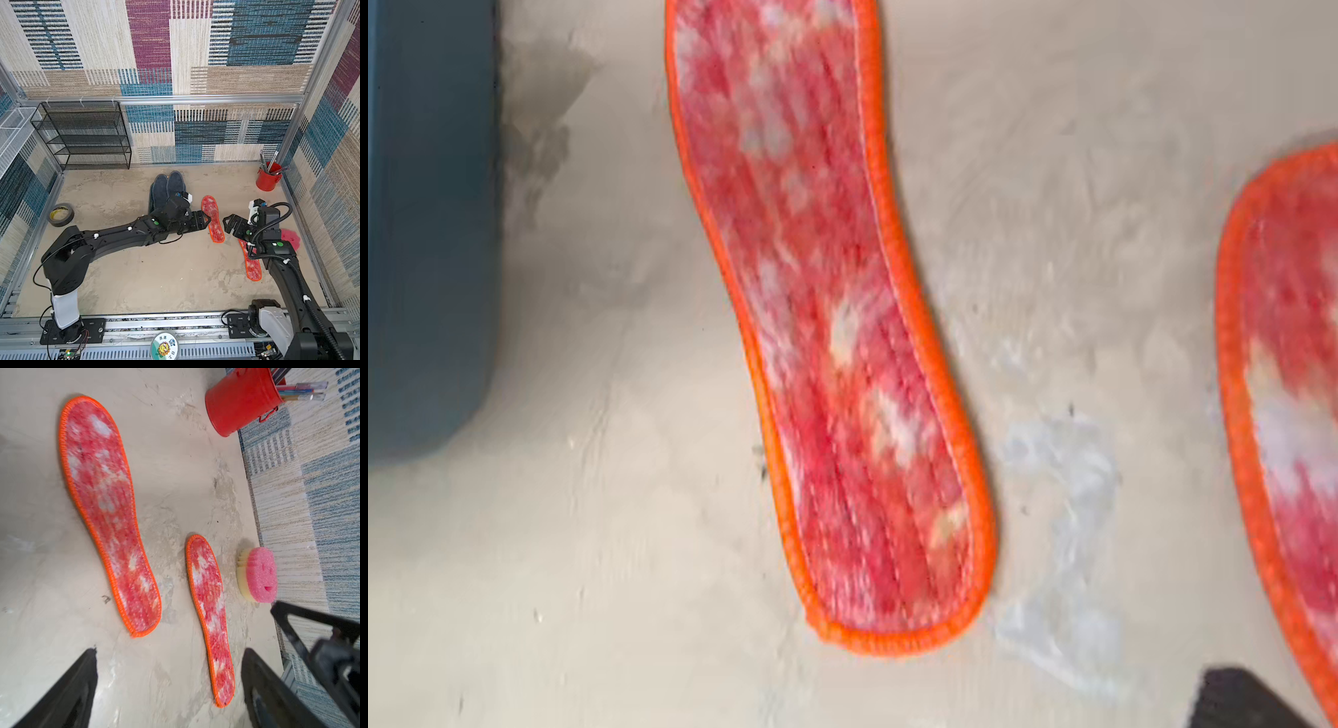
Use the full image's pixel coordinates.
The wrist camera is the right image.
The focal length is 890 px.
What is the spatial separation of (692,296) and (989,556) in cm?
11.8

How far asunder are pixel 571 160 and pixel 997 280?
0.543 ft

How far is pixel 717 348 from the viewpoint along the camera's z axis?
0.28m

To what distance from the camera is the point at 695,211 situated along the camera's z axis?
0.940ft

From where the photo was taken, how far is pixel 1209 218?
22.1cm

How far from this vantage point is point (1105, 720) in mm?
224

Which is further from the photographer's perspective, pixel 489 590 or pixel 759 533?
pixel 489 590

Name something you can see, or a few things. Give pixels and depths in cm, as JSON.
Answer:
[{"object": "teal storage box", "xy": [428, 151], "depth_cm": 28.9}]

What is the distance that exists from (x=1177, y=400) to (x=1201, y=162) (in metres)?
0.05

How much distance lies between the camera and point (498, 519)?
31.2cm

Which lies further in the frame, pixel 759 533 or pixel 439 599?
pixel 439 599

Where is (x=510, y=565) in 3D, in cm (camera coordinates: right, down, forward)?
(-11.8, 6.3, 30.8)

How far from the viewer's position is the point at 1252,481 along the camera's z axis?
206 mm

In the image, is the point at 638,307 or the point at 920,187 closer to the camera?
the point at 920,187

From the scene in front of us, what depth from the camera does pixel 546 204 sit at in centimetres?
31.6

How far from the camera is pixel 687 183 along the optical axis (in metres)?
0.29

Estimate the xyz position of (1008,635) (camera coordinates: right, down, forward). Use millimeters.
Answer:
(36, 60, 235)

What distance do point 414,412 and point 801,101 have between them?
0.526 ft
